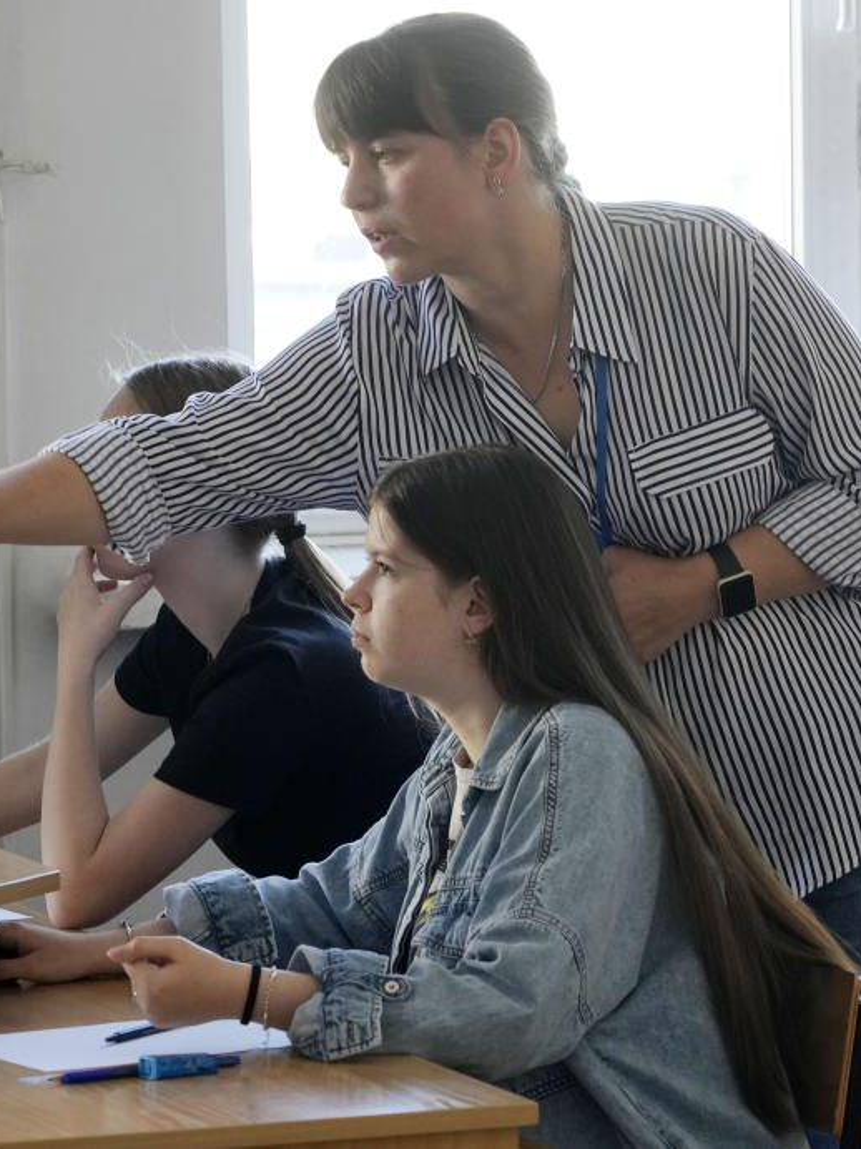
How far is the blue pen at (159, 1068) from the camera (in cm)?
333.2
